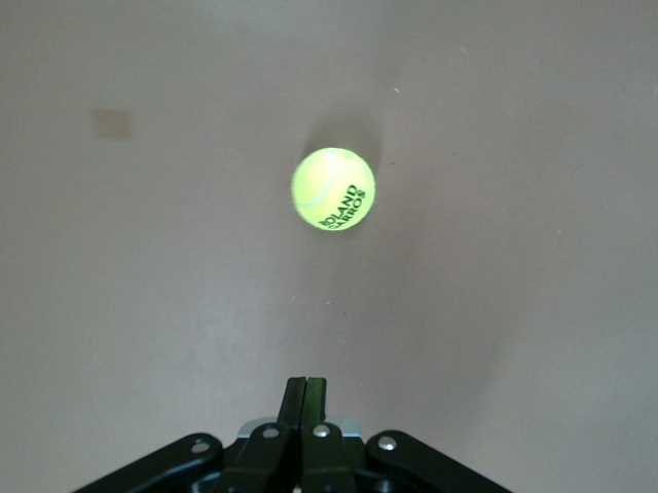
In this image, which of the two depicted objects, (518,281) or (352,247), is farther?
(518,281)

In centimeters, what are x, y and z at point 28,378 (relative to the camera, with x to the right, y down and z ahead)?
(-32.1, 13.5, 41.8)

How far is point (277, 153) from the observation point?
0.350 metres

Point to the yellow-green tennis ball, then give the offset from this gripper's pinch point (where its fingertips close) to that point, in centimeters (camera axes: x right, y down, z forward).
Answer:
(333,190), offset (1.1, -10.6, 12.4)

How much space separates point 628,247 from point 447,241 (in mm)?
199

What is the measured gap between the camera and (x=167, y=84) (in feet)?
1.055

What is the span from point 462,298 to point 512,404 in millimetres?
175

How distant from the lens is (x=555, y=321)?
0.445 meters

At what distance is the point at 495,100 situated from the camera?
1.140 ft

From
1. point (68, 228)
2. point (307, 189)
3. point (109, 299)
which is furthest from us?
point (109, 299)

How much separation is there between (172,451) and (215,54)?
301 mm

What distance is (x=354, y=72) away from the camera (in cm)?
33.0

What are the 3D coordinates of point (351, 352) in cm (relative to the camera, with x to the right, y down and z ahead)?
(2.1, 11.2, 43.8)

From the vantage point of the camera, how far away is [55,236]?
36.2cm

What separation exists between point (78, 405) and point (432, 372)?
39.7 centimetres

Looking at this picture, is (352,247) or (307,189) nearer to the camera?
(307,189)

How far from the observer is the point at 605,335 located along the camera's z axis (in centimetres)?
45.9

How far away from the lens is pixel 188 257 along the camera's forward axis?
380 millimetres
